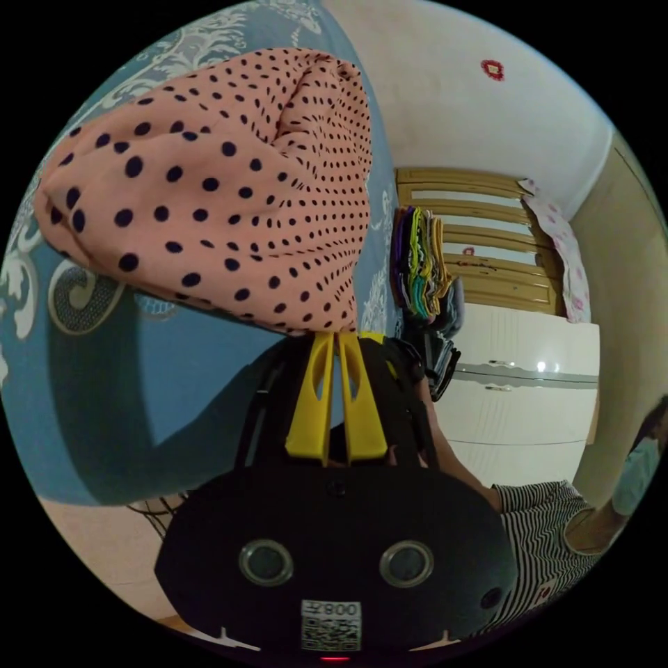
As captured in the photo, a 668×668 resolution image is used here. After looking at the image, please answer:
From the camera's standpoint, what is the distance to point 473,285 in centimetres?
152.8

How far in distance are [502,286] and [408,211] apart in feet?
4.563

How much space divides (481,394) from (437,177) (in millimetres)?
2543

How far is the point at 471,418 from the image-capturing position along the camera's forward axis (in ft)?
4.387

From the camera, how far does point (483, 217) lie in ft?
5.107

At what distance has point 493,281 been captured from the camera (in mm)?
1458

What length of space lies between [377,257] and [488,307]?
148.5 centimetres

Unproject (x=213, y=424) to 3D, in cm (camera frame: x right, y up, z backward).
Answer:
(-8.7, -5.9, -11.4)

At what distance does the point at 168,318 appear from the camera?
8.0 centimetres

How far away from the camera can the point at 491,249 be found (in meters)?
1.503

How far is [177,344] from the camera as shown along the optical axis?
0.285 feet

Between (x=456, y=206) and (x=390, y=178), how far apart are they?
67.24 inches

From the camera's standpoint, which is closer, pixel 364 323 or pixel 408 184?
pixel 364 323

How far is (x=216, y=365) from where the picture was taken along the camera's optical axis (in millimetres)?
113

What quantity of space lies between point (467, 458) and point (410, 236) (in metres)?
1.771

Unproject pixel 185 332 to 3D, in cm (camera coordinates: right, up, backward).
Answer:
(-8.6, 0.4, -9.1)

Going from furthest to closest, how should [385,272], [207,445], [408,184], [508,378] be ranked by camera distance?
[408,184] > [508,378] > [385,272] > [207,445]

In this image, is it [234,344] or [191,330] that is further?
[234,344]

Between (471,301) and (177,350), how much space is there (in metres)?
1.966

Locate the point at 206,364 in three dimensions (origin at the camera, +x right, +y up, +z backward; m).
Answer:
(-0.083, -0.015, -0.106)

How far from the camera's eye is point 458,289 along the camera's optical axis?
3.951 ft

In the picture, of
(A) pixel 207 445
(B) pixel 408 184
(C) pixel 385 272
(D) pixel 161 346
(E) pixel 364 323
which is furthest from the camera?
(B) pixel 408 184

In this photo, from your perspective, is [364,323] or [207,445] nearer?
[207,445]
